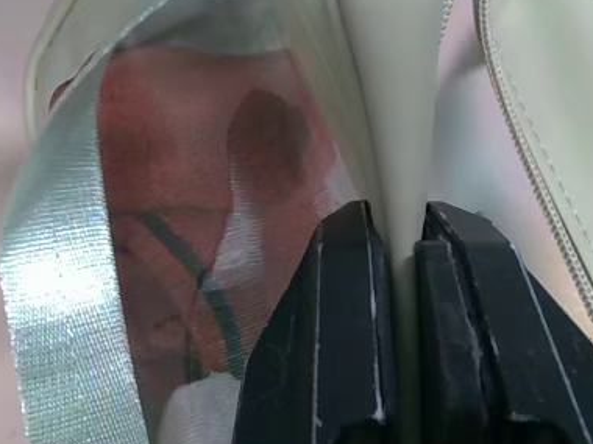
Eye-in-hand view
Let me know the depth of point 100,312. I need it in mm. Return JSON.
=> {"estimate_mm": 104}
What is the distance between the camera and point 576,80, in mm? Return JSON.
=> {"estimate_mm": 119}
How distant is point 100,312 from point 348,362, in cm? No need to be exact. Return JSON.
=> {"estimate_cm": 5}
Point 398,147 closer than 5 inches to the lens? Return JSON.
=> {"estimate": true}
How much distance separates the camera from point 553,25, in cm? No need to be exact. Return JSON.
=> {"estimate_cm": 12}
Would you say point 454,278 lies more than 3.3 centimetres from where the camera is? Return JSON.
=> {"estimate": true}
